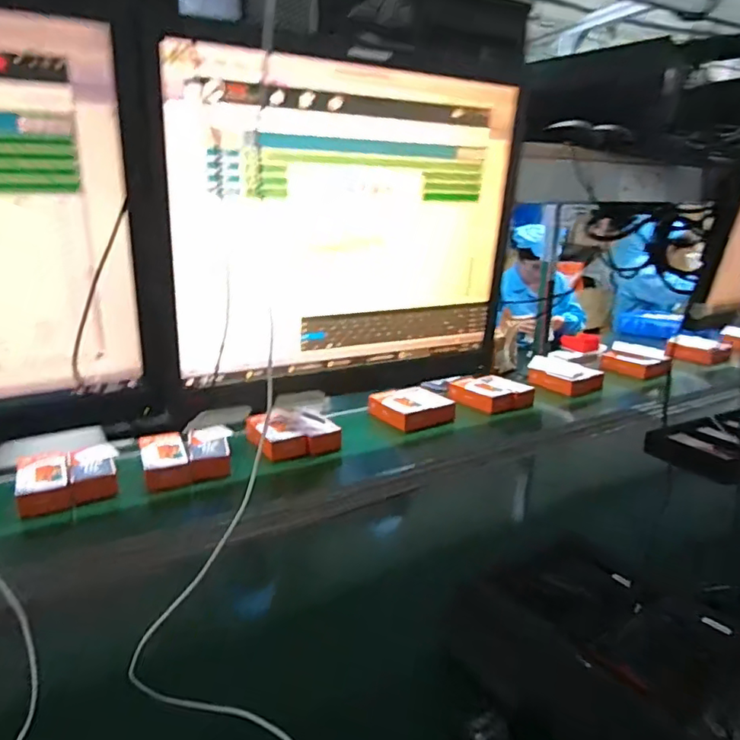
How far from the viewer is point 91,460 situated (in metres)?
1.274

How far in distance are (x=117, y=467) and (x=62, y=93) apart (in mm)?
1057

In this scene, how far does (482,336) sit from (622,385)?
2.043 m

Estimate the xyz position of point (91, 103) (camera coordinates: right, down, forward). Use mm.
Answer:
(-196, -188, 372)

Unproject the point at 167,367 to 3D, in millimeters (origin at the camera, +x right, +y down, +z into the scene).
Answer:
(-178, -2, 468)

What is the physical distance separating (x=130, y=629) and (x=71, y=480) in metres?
0.375

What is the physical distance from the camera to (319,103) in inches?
18.08

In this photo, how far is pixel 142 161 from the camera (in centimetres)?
40.7

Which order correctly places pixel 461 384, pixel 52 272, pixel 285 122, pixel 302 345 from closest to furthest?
pixel 52 272 → pixel 285 122 → pixel 302 345 → pixel 461 384

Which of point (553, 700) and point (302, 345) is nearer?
point (302, 345)

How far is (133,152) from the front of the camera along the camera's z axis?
40.1 centimetres

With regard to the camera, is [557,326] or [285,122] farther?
[557,326]

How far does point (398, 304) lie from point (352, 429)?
3.862 ft

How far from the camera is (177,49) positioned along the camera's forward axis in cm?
39.2

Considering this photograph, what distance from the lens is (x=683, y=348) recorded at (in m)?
2.414

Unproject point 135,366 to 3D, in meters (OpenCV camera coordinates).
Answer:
(-0.203, -0.003, 0.461)

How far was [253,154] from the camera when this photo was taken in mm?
444

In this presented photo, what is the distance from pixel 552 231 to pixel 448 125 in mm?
1803

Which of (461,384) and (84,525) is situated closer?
(84,525)

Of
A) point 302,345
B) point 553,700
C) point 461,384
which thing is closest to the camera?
point 302,345

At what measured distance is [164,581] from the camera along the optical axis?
1264mm

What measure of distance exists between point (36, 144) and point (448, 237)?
0.376 m

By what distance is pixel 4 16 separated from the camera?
0.326 metres
